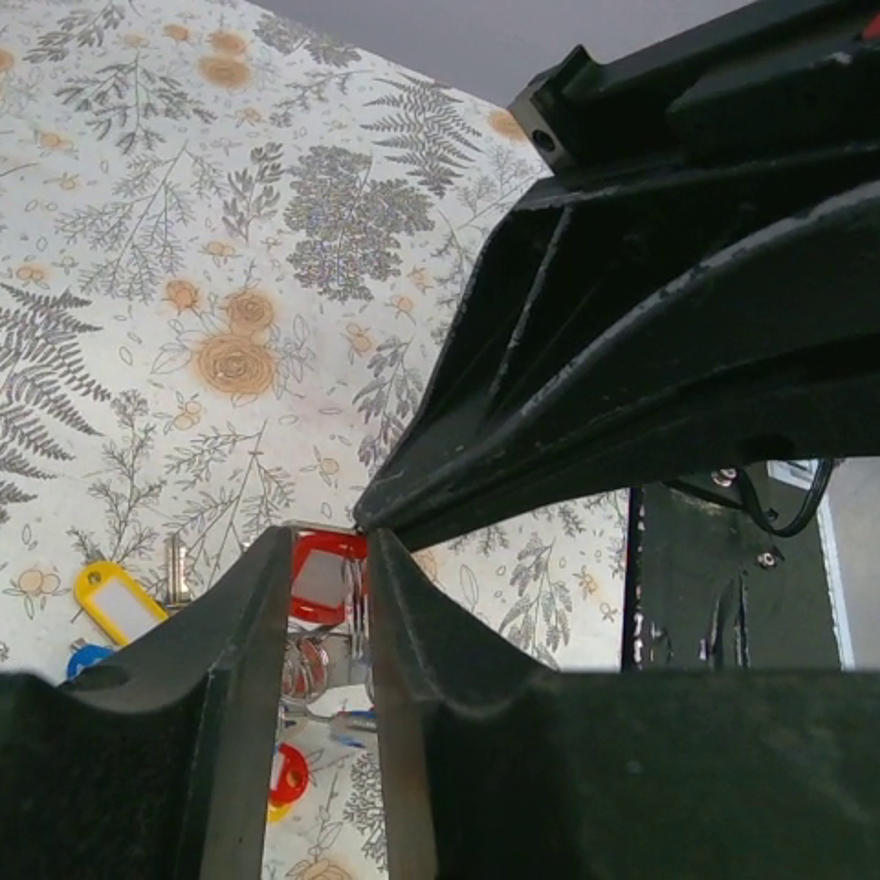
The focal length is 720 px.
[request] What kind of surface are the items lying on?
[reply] A white cloth with a botanical print
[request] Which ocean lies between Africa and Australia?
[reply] The Indian Ocean
[request] how far ahead along the gripper direction is the yellow tag at <118, 598>
Give it in millimeters.
[reply] 63 mm
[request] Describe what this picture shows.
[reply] Dark gripper jaws and a black robot part are seen above a patterned surface with some colourful plastic tags and metal items on it.
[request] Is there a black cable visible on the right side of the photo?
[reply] Yes, there is
